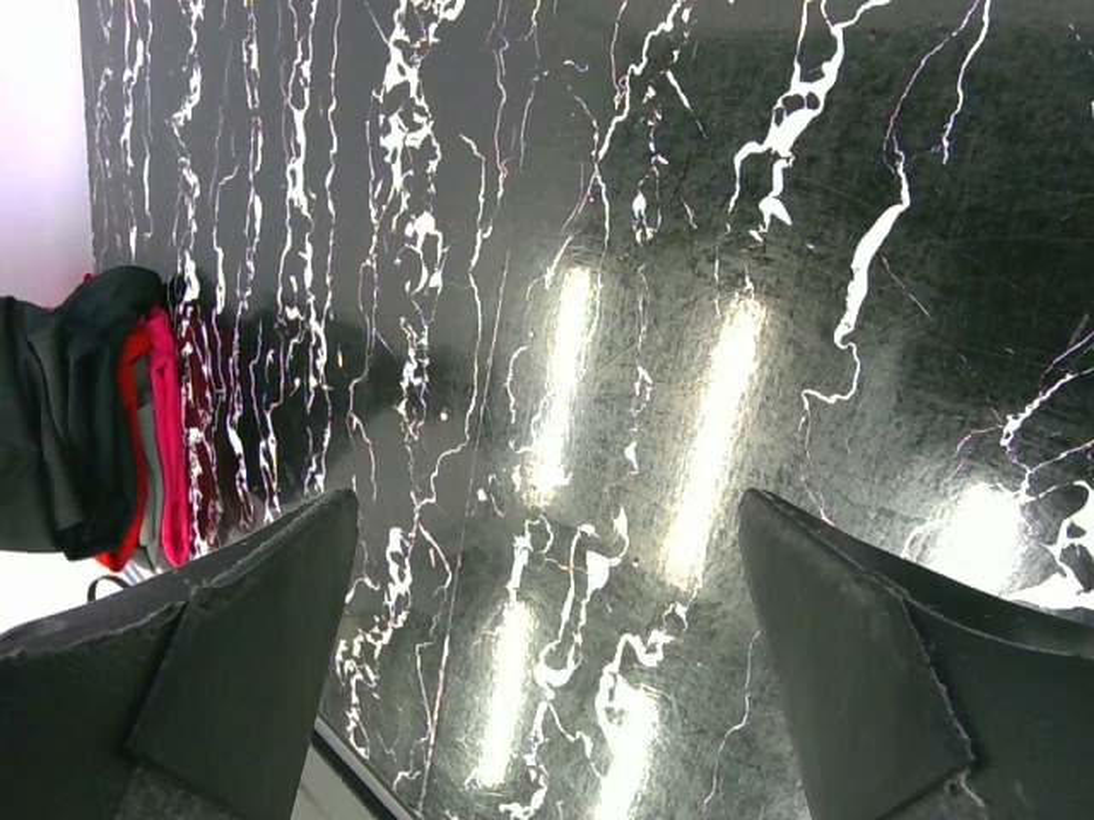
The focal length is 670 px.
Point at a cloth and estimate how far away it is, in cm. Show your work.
Location: (65, 434)
Endpoints: (82, 284), (82, 557)
Size in pixels = 557 - 284 = 273 px
Actual size: about 23.4 cm
Distance = focal length * actual size / size in pixels = 670 * 23.4 / 273 = 57.4 cm
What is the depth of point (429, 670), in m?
0.42
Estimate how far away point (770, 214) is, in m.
0.24
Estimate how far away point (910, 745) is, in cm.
8.0
